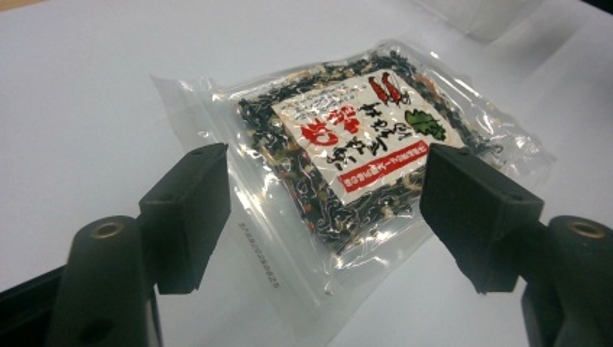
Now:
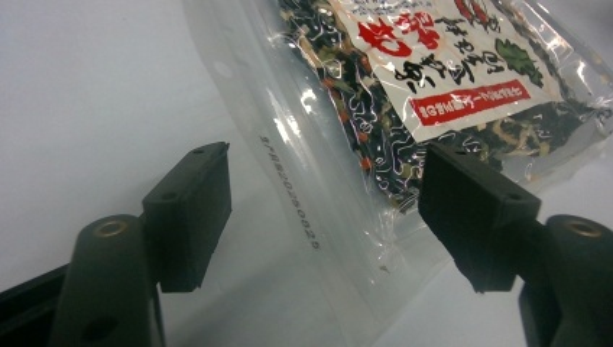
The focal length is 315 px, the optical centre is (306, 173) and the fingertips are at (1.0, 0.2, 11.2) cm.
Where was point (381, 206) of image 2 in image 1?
[323, 252]
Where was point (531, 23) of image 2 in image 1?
[440, 87]
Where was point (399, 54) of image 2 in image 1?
[329, 143]
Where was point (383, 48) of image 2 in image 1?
[317, 142]
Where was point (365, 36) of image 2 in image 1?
[306, 135]
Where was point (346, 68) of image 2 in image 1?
[293, 162]
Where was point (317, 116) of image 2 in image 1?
[276, 200]
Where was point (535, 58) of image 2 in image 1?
[439, 117]
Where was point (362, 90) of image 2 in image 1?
[304, 176]
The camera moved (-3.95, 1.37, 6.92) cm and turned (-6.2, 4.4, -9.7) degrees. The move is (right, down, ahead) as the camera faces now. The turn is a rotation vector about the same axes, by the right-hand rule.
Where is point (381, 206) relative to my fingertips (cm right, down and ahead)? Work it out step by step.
Match in image 1: (323, 252)
Lens distortion: small
Corrected for the turn = (323, 252) rotated by (6.2, -4.4, 9.7) degrees = (288, 216)
Shift in x = 288 - 381 = -93 px
Pixels from centre = 288 - 306 = -18 px
Depth = (focal length * move right - pixels from centre * move ahead) / shift = (315 * (-3.95) - (-18) * 6.92) / (-93) = (-1244.25 - (-124.56)) / (-93) = -1119.69 / (-93) = 12.0 cm
Right of the camera = (x - centre x) * depth / focal length = (381 - 306) * 12.0 / 315 = 2.9 cm
Down from the camera = (y - centre y) * depth / focal length = (206 - 173) * 12.0 / 315 = 1.3 cm
From the fingertips = (right, down, depth) - fingertips = (2.9, 1.3, 12.0) - (1.0, 0.2, 11.2) = (1.9, 1.1, 0.8) cm
Between the fingers? maybe
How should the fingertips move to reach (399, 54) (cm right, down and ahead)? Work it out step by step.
Match in image 1: (329, 143)
Lens distortion: small
Corrected for the turn = (329, 143) rotated by (6.2, -4.4, 9.7) degrees = (313, 111)
Shift in x = 313 - 399 = -86 px
Pixels from centre = 313 - 306 = 7 px
Depth = (focal length * move right - pixels from centre * move ahead) / shift = (315 * (-3.95) - 7 * 6.92) / (-86) = (-1244.25 - 48.44) / (-86) = -1292.69 / (-86) = 15.0 cm
Right of the camera = (x - centre x) * depth / focal length = (399 - 306) * 15.0 / 315 = 4.4 cm
Down from the camera = (y - centre y) * depth / focal length = (54 - 173) * 15.0 / 315 = -5.7 cm
From the fingertips = (right, down, depth) - fingertips = (4.4, -5.7, 15.0) - (1.0, 0.2, 11.2) = (3.4, -5.9, 3.8) cm
Between the fingers? no
